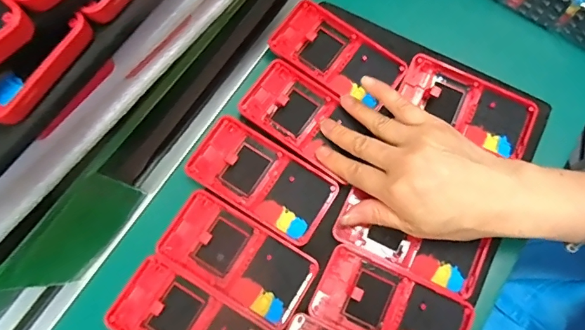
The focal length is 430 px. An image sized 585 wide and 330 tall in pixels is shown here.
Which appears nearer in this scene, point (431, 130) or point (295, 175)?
point (431, 130)

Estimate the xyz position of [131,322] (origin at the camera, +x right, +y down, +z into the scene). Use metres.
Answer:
(-0.125, 0.123, 0.362)

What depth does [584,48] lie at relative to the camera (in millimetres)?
392

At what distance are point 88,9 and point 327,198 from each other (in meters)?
0.226

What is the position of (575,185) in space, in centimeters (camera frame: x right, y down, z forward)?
(20.7, 1.5, 29.3)

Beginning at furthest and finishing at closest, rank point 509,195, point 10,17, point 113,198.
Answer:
point 113,198, point 509,195, point 10,17

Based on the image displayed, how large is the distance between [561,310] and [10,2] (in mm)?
437

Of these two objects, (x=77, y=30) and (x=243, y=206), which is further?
(x=243, y=206)

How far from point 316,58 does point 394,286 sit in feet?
0.717

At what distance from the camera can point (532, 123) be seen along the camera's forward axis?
1.195ft

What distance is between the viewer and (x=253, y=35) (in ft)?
1.446

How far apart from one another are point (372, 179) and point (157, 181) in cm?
20.1

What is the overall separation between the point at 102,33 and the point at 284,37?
0.684ft

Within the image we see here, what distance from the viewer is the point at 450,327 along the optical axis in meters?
0.338

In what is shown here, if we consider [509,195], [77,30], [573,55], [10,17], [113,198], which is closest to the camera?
[10,17]

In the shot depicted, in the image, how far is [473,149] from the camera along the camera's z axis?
311 mm

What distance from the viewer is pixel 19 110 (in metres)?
0.210

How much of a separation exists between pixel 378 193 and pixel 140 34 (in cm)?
19.5

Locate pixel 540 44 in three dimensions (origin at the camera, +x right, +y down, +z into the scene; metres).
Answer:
(0.255, -0.124, 0.411)

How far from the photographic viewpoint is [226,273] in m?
0.366

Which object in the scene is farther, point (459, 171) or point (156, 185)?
point (156, 185)

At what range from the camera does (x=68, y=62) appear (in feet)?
0.713

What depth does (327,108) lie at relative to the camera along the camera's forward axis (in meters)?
0.390
